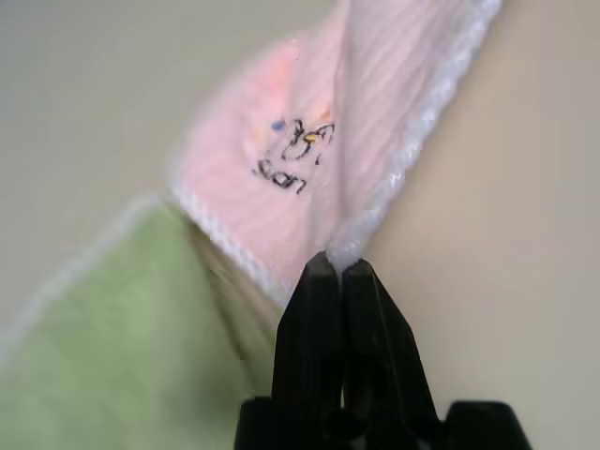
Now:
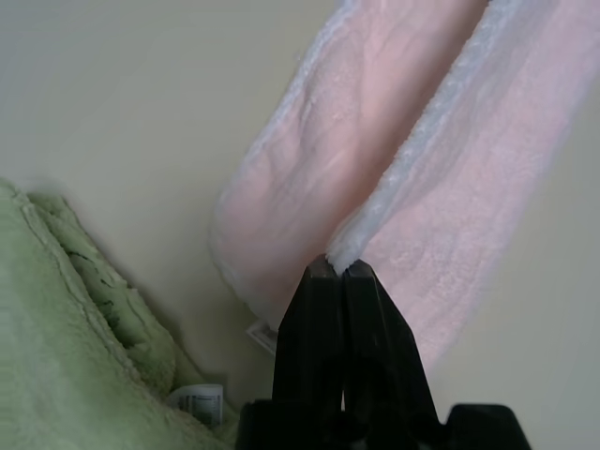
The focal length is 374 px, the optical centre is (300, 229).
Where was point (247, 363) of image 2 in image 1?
hidden
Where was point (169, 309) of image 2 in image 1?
hidden
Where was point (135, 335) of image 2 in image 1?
hidden
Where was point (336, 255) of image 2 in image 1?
moved
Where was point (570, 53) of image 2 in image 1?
out of view
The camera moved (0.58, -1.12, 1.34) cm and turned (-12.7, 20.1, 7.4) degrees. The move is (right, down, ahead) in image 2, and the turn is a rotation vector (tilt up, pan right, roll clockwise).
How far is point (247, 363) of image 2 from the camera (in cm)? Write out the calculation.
In image 1: hidden, so can't triangulate
Depth ≈ 18.5 cm
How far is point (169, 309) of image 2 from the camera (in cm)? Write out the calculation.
In image 1: hidden, so can't triangulate
Depth ≈ 19.3 cm
